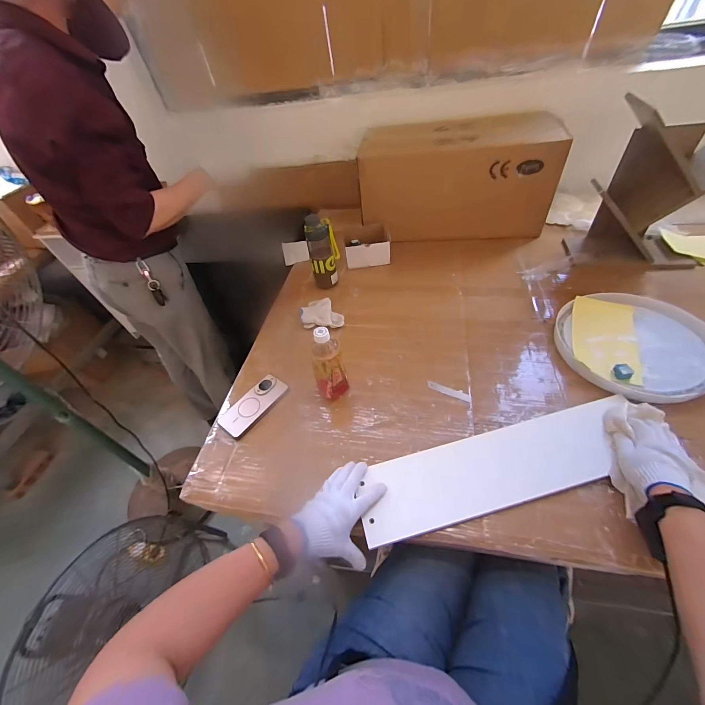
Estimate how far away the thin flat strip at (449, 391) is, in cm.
69.4
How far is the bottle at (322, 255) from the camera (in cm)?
93.8
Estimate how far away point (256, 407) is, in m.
0.71
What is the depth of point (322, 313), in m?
0.88
